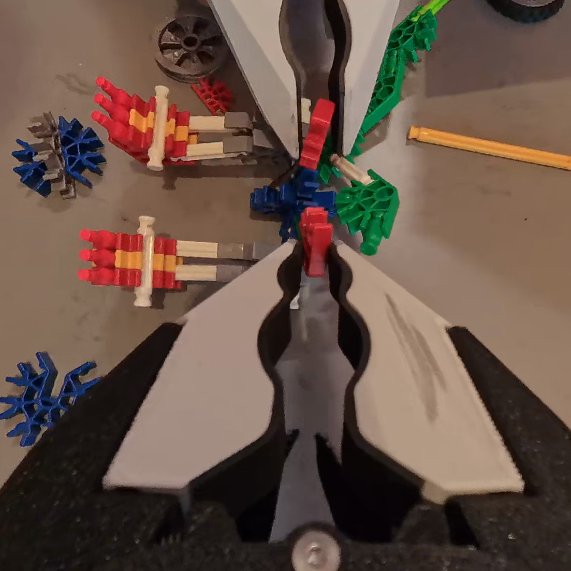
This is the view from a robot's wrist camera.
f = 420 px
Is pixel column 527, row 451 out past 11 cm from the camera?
No.
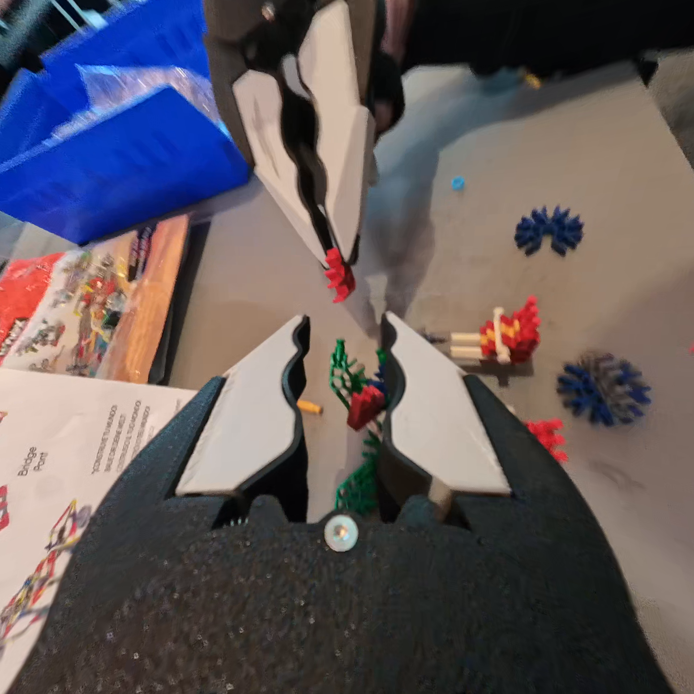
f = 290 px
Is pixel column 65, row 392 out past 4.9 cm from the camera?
Yes.
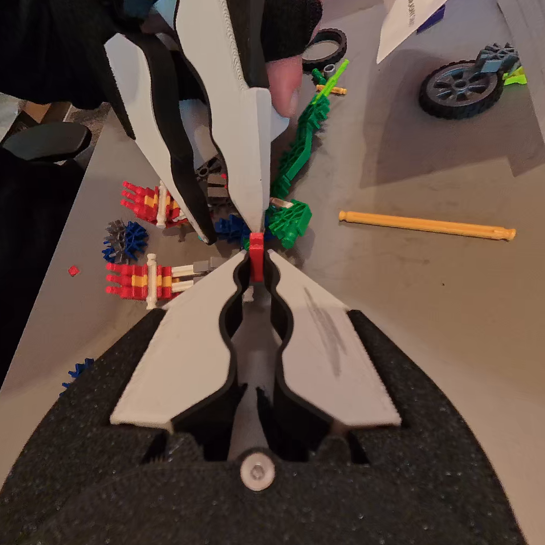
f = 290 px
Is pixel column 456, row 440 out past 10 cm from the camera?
No.
